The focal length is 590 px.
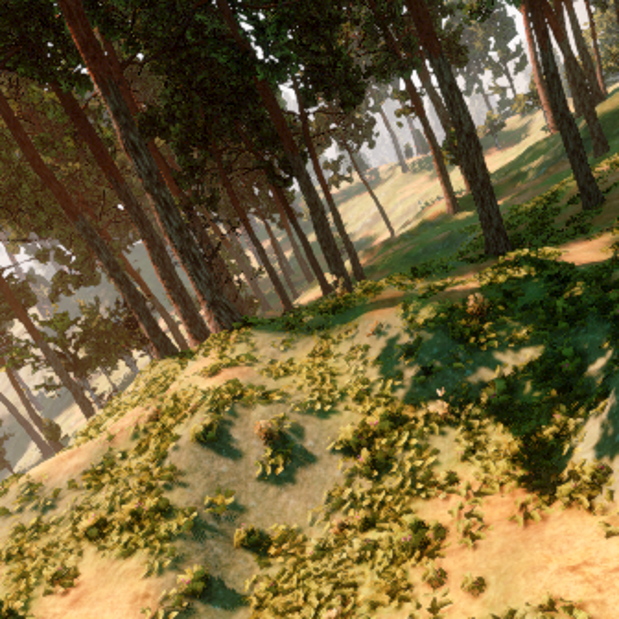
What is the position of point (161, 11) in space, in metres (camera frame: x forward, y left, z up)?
(29.15, 6.50, 13.34)

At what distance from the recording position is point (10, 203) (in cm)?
5135

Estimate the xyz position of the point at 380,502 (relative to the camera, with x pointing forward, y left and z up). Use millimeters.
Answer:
(12026, -1529, -4099)

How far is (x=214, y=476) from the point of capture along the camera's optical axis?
44.8 ft

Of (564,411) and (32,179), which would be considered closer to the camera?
(564,411)

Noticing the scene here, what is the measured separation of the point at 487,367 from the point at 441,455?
2493 millimetres

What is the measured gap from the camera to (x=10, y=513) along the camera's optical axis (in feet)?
49.0

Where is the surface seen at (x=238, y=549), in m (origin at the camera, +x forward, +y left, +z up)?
(12.27, 1.45, -5.11)

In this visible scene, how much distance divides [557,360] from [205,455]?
328 inches

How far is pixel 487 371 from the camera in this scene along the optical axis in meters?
13.3

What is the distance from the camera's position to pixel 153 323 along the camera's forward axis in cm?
3028

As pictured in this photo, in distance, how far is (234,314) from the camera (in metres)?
19.2

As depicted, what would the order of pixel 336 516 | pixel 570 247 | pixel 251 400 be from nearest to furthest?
pixel 336 516
pixel 251 400
pixel 570 247

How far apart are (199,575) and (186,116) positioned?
3728 cm

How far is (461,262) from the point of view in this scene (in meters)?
22.0

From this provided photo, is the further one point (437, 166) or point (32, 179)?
point (32, 179)

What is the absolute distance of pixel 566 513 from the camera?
9022mm

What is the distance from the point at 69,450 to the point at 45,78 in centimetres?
1913

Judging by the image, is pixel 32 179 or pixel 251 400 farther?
pixel 32 179

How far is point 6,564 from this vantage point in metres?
13.6

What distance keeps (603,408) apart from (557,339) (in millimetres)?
2953

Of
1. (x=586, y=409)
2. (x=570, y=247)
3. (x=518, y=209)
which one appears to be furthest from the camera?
(x=518, y=209)

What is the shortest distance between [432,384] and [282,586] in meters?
5.65
